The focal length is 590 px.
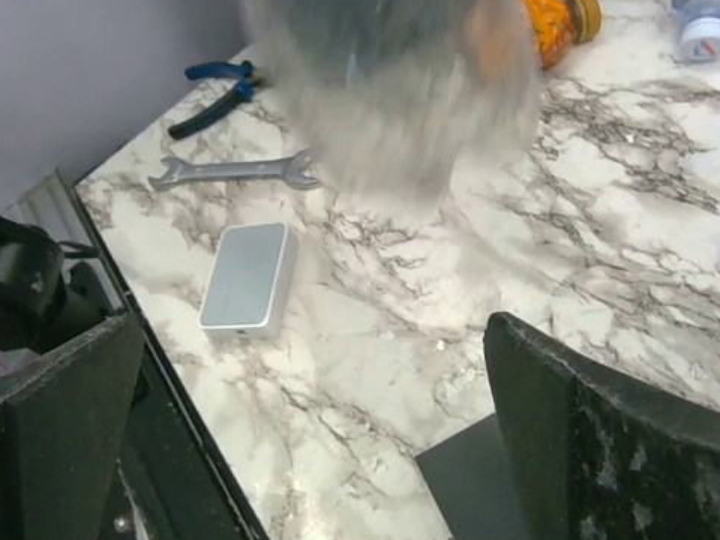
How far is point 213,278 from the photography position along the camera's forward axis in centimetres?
51.1

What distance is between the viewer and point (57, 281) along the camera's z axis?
1.611ft

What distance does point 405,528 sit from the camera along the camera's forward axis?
0.374 m

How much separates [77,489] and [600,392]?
0.317 ft

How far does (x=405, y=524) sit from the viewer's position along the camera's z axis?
375 millimetres

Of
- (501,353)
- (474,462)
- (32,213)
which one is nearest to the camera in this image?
(501,353)

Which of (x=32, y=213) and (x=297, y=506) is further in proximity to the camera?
(x=32, y=213)

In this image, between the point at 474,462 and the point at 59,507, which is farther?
the point at 474,462

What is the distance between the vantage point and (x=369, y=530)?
1.249 ft

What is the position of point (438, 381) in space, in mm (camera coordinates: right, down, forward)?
(54, 78, 416)

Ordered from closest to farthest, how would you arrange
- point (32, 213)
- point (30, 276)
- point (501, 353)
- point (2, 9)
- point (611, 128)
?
point (501, 353) < point (30, 276) < point (611, 128) < point (2, 9) < point (32, 213)

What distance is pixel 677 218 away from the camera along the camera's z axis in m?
0.418

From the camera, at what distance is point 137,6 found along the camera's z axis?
26.15 inches

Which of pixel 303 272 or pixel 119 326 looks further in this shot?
pixel 303 272

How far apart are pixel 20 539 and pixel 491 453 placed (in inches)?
11.90

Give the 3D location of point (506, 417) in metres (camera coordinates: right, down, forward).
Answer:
(0.032, 0.033, 0.132)

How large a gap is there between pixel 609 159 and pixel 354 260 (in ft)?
0.708

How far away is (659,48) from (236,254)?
1.324 feet

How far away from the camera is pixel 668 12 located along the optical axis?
51.9 centimetres

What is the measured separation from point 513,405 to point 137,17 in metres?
0.701

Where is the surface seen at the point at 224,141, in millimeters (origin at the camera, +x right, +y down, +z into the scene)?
(-151, -142, 641)

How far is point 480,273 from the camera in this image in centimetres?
44.8

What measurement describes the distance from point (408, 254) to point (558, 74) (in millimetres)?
217
